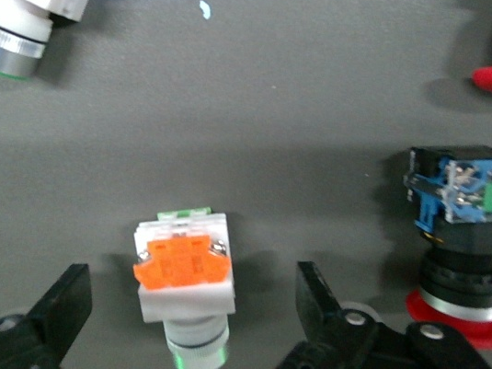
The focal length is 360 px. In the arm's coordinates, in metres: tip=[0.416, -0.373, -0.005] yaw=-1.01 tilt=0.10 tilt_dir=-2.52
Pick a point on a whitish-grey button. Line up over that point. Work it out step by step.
Whitish-grey button: at (185, 282)
Where the gripper would land: (194, 286)
Error right in the picture ≈ -0.001 m
Error up in the picture ≈ 0.017 m
Picture right, in the arm's axes = (cos(yaw), sin(yaw)) = (cos(-1.01), sin(-1.01)) = (0.532, -0.847)
Picture up, in the arm's axes = (-sin(yaw), cos(yaw)) = (0.847, 0.532)
Move = error right × picture right + error up × picture up = -0.001 × (0.532, -0.847) + 0.017 × (0.847, 0.532) = (0.014, 0.010) m
New position = tip + move = (0.416, -0.373) + (0.014, 0.010) = (0.430, -0.363) m
Distance to move = √(0.014² + 0.010²) = 0.017 m
Lined up before moving (within 0.02 m)? 0.017 < 0.02, so yes
